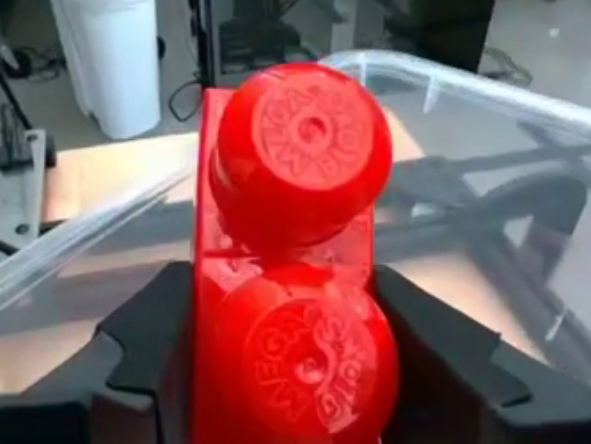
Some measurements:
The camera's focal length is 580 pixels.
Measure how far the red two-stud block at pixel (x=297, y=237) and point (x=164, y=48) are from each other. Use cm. 247
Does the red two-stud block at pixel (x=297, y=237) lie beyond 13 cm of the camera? No.
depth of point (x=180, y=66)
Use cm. 228
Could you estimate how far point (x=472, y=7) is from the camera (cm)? 217
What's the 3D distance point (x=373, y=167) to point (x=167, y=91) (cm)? 216
